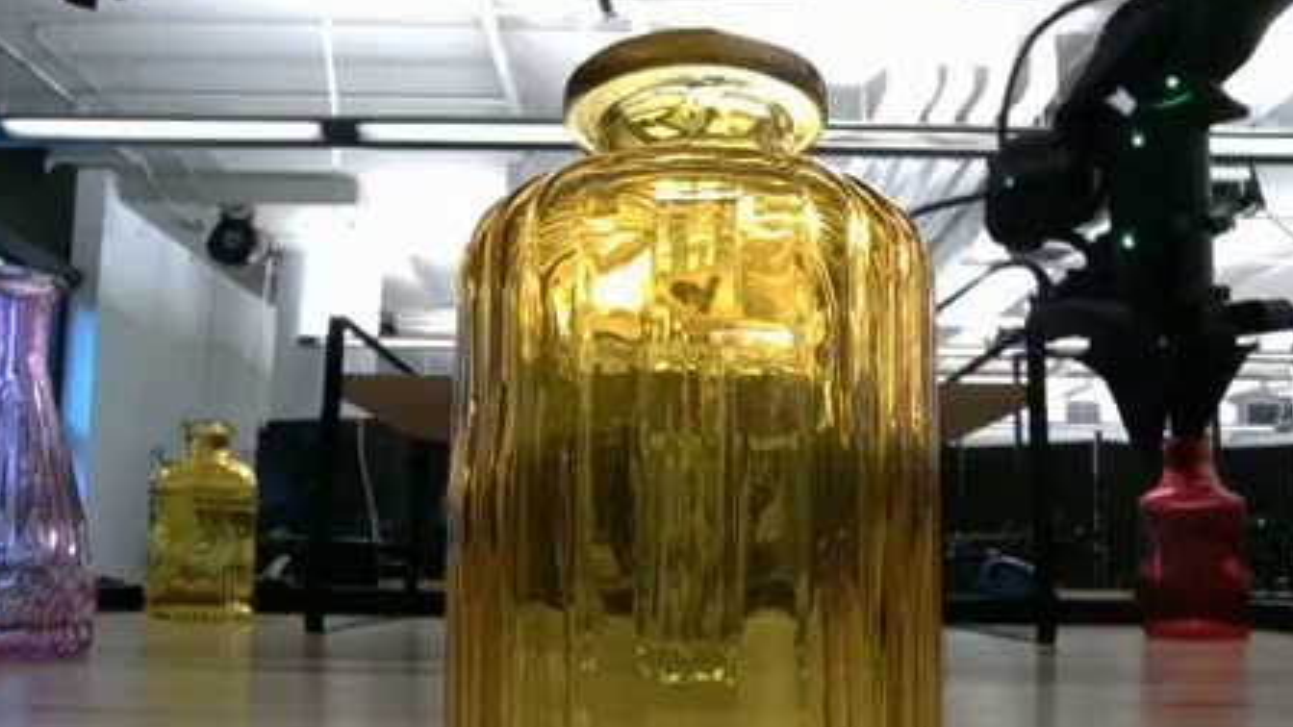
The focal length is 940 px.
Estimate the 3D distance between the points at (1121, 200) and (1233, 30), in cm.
10.6
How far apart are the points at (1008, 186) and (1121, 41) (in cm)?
10.3
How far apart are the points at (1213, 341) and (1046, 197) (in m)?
0.138
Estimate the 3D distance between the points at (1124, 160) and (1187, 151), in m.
0.034
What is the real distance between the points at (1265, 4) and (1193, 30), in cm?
3.9
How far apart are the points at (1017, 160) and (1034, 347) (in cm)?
15.4
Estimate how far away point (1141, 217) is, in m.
0.568
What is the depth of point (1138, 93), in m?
0.574
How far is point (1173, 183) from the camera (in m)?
0.559
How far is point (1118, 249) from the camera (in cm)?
58.4
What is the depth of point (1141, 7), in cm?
56.2
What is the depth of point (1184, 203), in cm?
55.9
